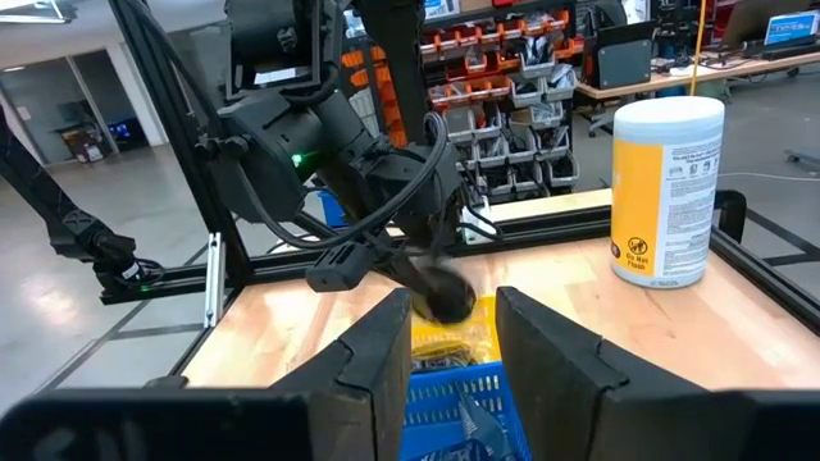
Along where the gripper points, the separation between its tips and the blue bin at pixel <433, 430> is 20 centimetres.
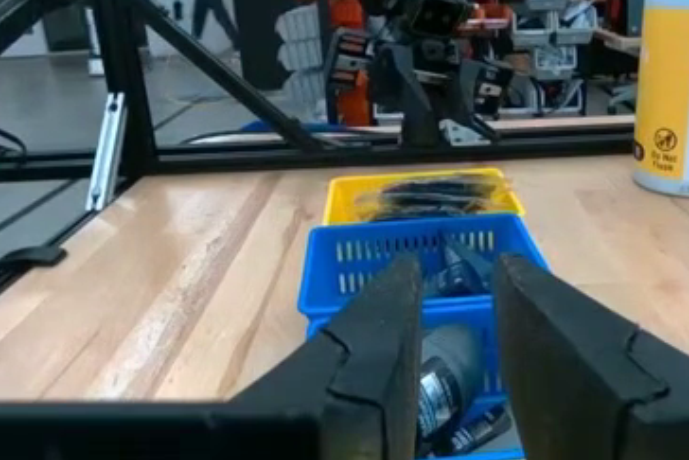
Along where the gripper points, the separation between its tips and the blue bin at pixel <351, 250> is 31 centimetres.
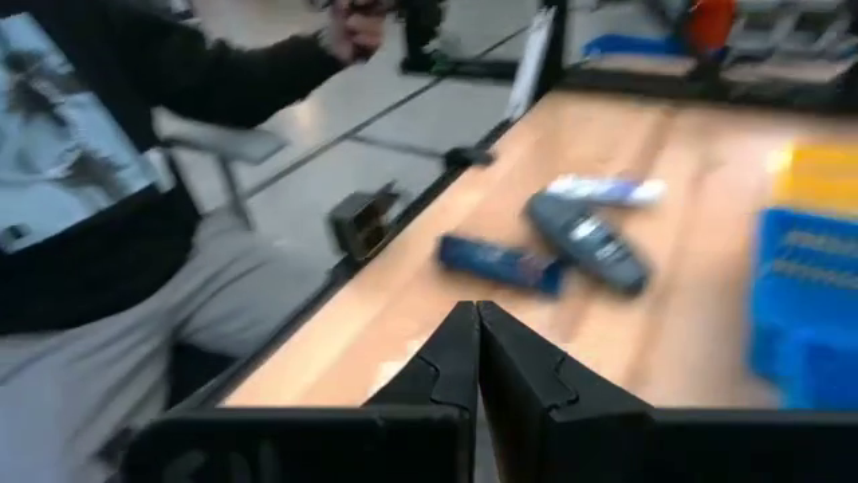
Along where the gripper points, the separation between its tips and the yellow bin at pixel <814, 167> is 26 centimetres.
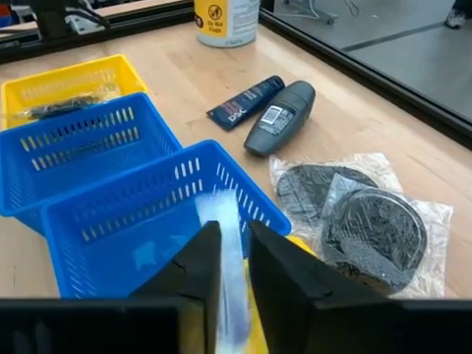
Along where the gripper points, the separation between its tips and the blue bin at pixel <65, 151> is 23 centimetres.
